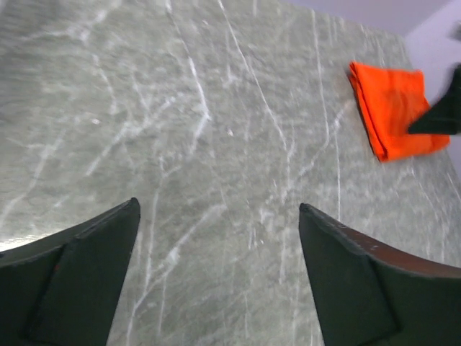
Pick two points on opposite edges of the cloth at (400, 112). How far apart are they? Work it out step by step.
Real size ≈ 19.6 cm
Edges: (387, 69), (414, 154)
Apparent size = √((414 − 387)² + (154 − 69)²) = 89 px
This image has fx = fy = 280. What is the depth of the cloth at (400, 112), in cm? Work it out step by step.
Depth = focal length × real size ÷ apparent size = 280 × 19.6 ÷ 89 = 61.7 cm
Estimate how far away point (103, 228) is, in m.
0.108
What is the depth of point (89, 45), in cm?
35.3
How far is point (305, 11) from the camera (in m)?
0.589
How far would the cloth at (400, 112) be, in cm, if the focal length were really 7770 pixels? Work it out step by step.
Depth = focal length × real size ÷ apparent size = 7770 × 19.6 ÷ 89 = 1711.1 cm
